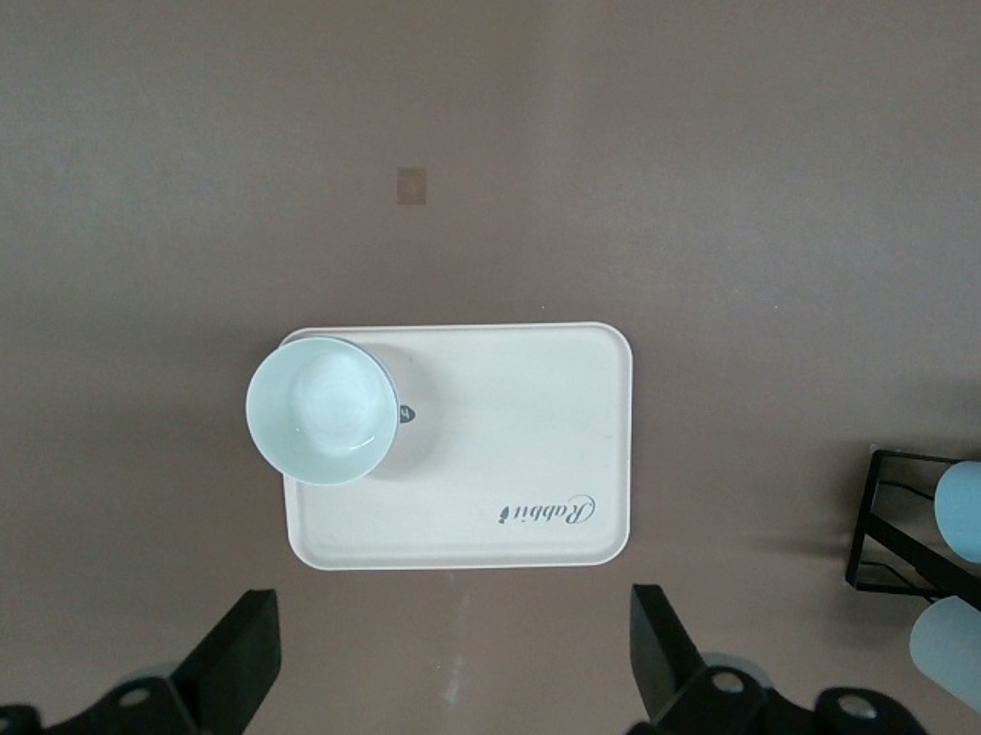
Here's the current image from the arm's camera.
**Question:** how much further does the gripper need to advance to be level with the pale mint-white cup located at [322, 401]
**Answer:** About 34.2 cm along the axis.

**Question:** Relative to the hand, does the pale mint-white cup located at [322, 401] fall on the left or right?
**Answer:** Left.

